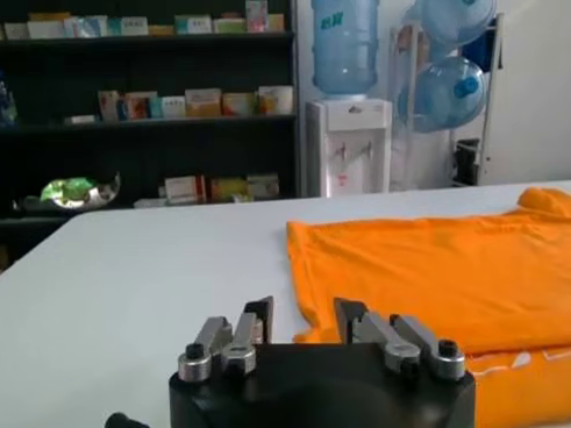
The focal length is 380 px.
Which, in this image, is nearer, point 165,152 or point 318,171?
point 318,171

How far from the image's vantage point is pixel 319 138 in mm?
1513

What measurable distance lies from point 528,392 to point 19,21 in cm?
208.3

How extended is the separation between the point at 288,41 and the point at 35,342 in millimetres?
1626

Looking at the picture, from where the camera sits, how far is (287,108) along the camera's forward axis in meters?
1.565

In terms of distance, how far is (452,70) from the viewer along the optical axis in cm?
152.3

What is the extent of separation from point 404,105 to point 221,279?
146.9 cm

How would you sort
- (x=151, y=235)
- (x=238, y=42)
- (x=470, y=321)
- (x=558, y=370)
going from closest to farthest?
(x=558, y=370), (x=470, y=321), (x=151, y=235), (x=238, y=42)

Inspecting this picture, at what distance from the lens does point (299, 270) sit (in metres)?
0.385

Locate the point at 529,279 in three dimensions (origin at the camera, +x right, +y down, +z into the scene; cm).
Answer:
(22.8, 6.1, 35.0)

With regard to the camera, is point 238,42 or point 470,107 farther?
point 238,42

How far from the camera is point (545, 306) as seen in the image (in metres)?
0.309

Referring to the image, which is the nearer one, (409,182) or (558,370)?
(558,370)

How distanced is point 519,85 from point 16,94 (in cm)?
238.7

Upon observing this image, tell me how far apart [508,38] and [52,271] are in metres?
2.135

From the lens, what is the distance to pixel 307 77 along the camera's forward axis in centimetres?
171.3

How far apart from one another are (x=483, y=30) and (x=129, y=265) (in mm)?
1551

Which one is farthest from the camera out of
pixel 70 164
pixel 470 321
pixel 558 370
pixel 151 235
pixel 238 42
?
pixel 70 164

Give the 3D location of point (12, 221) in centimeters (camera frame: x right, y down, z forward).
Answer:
(-113.8, 3.2, 159.2)

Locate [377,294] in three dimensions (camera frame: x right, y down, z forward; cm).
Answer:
(8.2, 7.2, 34.0)

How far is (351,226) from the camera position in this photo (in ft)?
1.595

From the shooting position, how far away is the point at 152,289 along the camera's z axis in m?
0.373

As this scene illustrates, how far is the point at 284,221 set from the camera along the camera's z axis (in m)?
0.530
